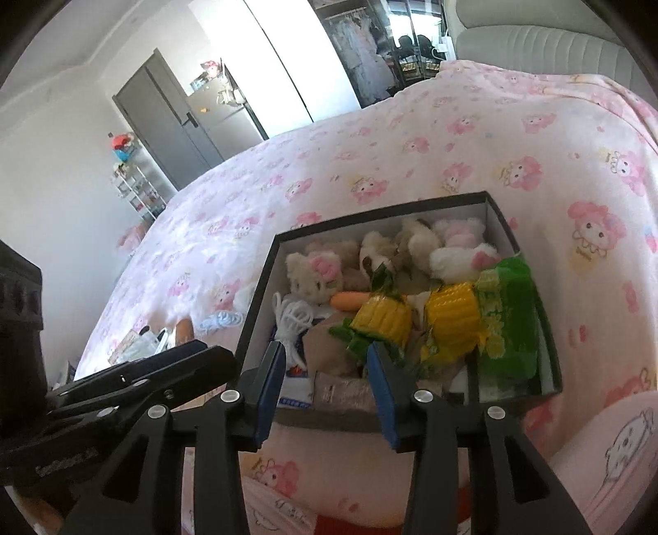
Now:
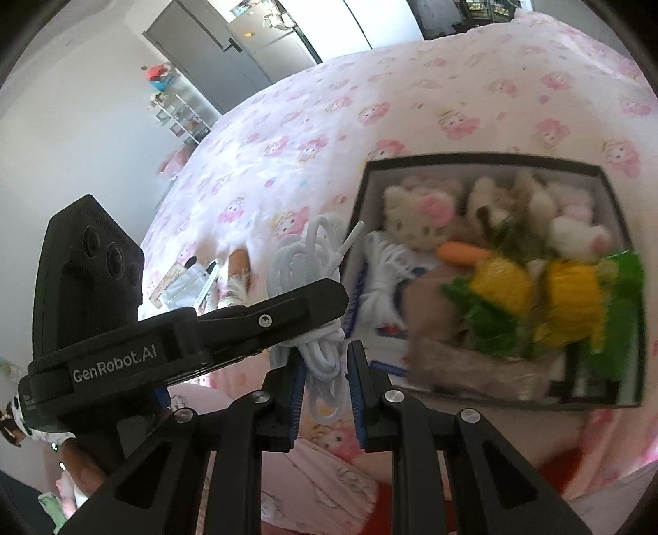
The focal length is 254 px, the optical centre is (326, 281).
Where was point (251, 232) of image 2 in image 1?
[194, 304]
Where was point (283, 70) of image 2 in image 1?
[234, 147]
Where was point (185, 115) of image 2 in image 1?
[144, 189]
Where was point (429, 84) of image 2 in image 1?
[350, 155]
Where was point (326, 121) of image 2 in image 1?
[260, 200]
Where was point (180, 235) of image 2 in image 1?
[135, 307]
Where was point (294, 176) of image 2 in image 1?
[231, 252]
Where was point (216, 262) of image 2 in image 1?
[165, 330]
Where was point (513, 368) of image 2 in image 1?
hidden
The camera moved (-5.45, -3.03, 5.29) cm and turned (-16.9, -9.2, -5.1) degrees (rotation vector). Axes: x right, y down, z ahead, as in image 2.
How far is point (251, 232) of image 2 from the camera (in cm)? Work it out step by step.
In image 1: (194, 304)
Lens distortion: too large to triangulate
Depth ≈ 48.5 cm
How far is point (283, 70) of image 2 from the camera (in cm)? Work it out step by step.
In image 1: (234, 147)
Lens distortion: too large to triangulate
Depth ≈ 152.5 cm
